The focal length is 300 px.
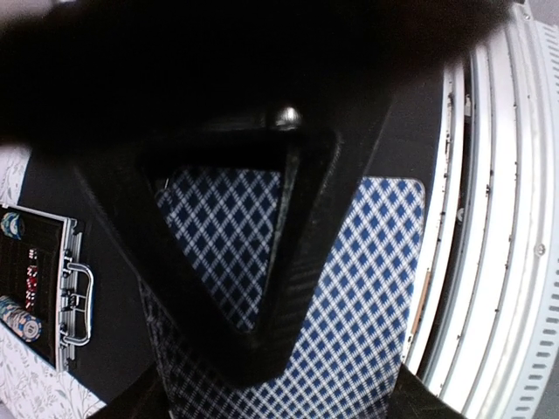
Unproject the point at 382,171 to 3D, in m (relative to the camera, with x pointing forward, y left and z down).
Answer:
(0.242, -0.089, -0.029)

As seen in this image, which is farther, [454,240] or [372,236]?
[454,240]

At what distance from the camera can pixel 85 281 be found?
0.30 m

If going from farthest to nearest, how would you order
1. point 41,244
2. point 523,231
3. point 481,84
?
point 41,244 → point 481,84 → point 523,231

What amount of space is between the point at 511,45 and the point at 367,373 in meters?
0.36

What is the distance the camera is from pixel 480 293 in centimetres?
20.3

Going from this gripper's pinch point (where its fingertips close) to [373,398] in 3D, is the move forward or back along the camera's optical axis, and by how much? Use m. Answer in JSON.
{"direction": "back", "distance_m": 0.033}

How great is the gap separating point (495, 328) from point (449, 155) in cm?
15.9

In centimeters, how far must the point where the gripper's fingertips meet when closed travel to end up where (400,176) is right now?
19.3

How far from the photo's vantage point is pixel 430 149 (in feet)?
0.76

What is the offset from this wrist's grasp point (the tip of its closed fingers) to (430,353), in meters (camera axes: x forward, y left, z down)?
(0.119, -0.132, 0.076)

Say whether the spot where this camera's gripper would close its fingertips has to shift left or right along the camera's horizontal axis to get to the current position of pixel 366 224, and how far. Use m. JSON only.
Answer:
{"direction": "right", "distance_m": 0.019}

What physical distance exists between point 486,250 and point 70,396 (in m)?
0.54

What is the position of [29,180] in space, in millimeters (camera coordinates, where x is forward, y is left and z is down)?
(385, 424, -44)

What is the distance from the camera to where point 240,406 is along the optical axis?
60 millimetres

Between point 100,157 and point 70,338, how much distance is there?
1.223 ft

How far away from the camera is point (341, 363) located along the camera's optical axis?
6.2 centimetres

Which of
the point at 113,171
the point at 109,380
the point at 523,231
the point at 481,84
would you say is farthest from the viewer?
the point at 109,380

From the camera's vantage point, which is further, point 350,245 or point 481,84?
point 481,84

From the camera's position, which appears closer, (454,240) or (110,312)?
(454,240)

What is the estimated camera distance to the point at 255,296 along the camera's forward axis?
2.39 inches

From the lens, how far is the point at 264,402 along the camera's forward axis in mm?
61

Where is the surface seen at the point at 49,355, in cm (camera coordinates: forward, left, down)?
(27.8, 30.1, 19.8)

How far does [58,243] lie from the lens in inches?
11.37

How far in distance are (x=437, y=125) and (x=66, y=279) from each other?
0.44m

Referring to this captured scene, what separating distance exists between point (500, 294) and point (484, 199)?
84 mm

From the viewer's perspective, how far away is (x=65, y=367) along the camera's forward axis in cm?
27.8
